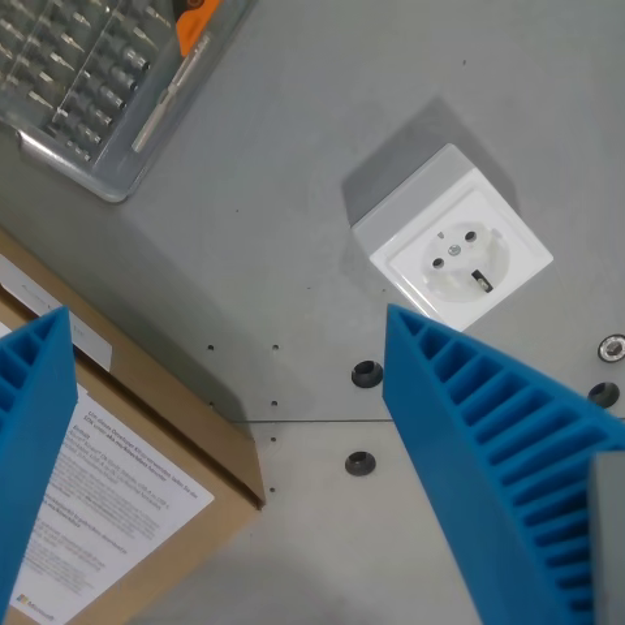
- I'm about to grab the white socket. How wide is it?
- My estimate is 2.4 inches.
- Looking at this photo, what's the depth of the cardboard box?
- Roughly 16.0 inches from the viewpoint.
- How far away does the table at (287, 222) sit from the point where this was shot?
- Looks like 16.0 inches.
- what is distance of the white socket to the camera
- Looks like 14.6 inches.
